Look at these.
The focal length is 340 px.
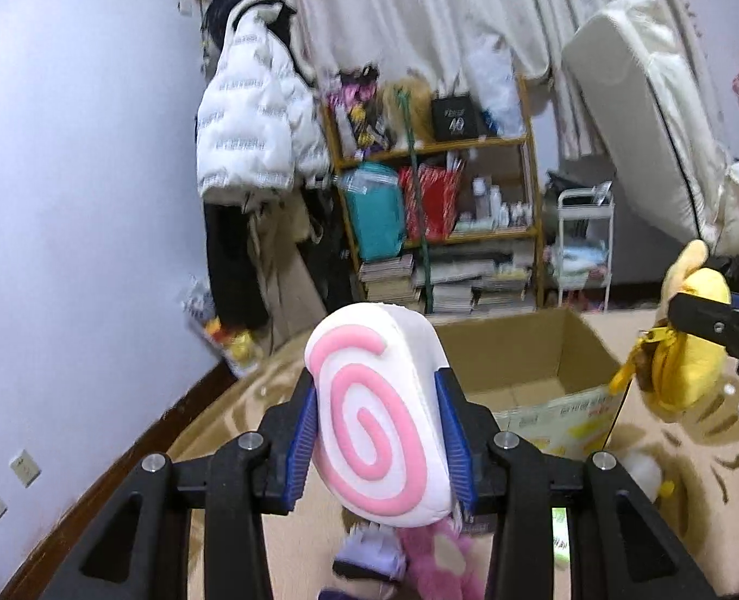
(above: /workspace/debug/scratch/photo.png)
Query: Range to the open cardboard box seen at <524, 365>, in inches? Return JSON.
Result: {"estimate_in": 15}
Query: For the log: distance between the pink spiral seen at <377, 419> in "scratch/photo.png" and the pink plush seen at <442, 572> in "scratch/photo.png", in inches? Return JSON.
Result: {"estimate_in": 7}
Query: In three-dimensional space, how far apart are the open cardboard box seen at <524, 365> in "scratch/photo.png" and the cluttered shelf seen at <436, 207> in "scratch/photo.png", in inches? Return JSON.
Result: {"estimate_in": 32}
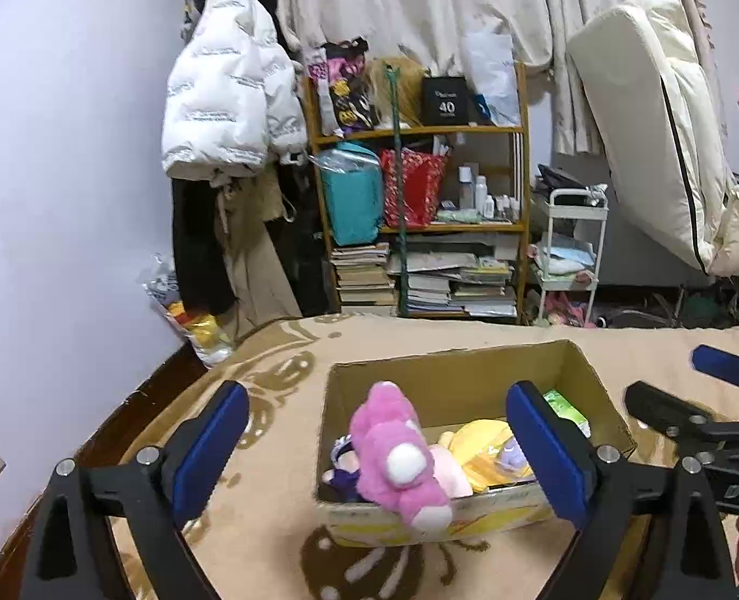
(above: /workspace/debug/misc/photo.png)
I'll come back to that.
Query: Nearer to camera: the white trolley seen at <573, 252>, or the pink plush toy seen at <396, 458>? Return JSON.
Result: {"estimate": "pink plush toy"}
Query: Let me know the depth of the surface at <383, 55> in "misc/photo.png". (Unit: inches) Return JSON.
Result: {"estimate_in": 39}
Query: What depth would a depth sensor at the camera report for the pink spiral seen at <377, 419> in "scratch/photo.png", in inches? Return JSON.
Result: {"estimate_in": 4}
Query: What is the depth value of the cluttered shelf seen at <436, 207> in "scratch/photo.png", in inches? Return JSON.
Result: {"estimate_in": 43}
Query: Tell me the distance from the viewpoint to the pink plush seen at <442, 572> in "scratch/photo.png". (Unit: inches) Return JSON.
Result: {"estimate_in": 7}
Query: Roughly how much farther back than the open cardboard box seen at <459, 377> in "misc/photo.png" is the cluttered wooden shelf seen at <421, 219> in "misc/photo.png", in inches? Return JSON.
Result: {"estimate_in": 29}
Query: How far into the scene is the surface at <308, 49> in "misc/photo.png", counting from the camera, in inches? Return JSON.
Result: {"estimate_in": 39}
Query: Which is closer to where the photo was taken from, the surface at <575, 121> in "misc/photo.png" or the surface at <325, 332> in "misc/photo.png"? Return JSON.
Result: {"estimate": "surface at <325, 332> in \"misc/photo.png\""}
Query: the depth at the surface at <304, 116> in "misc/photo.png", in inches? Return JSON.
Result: {"estimate_in": 37}
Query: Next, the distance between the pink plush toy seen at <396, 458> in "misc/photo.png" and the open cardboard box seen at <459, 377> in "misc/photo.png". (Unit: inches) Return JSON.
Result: {"estimate_in": 7}
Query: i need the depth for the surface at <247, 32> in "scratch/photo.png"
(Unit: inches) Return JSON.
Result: {"estimate_in": 31}
